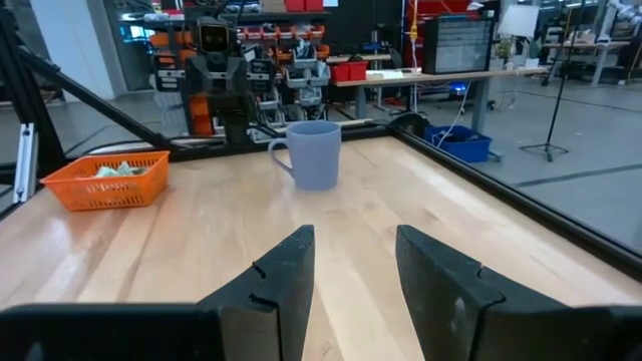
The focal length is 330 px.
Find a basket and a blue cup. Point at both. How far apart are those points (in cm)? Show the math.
Basket: at (83, 192), depth ≈ 48.0 cm
Blue cup: at (311, 140), depth ≈ 48.4 cm
Difference across the image ≈ 34.9 cm
Depth difference = 48.4 − 48.0 = 0.4 cm
Distance = √(difference across the image² + depth difference²) = √(34.9² + 0.4²) = 34.9 cm
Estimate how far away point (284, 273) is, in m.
0.070
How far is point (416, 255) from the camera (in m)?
0.086
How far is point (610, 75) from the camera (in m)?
5.188
